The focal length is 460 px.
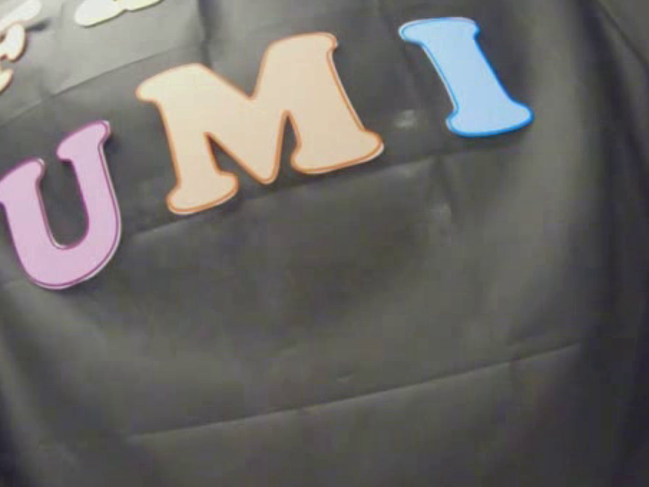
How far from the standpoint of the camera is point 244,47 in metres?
0.817

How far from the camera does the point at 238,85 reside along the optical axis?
80.7cm

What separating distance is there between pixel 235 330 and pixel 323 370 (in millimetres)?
166

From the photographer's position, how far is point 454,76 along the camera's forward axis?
2.662 feet

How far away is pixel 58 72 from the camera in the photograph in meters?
0.846

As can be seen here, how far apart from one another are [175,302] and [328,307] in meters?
0.264

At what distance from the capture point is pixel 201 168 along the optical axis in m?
0.787

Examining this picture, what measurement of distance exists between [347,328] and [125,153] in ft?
1.815

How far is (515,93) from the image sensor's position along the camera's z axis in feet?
2.647

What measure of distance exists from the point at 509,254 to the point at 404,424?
0.383 meters

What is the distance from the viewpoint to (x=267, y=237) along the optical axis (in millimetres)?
774

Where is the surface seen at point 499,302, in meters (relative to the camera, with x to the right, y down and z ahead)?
(0.298, 0.107, 0.744)

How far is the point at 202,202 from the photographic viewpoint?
0.779 m

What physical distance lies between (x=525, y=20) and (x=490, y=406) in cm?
93.1

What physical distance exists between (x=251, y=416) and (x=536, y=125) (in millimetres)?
808

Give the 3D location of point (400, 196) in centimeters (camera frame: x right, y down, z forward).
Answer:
(12.7, -9.4, 77.9)

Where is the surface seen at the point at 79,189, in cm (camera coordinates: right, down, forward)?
(-47.1, -14.4, 80.8)

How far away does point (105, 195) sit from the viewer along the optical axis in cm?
79.5
